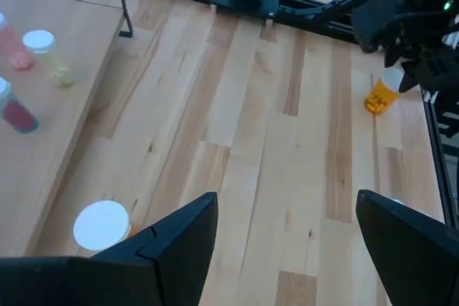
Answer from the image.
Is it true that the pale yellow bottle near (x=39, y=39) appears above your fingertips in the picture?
yes
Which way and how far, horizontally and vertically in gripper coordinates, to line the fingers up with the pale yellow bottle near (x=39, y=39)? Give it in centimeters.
24 centimeters to the left, then 7 centimeters up
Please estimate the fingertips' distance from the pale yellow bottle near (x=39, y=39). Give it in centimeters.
32 centimeters
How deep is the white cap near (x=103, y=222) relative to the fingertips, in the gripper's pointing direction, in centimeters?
11 centimeters
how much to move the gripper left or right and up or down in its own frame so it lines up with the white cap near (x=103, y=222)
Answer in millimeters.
154 millimeters to the left, then 86 millimeters down
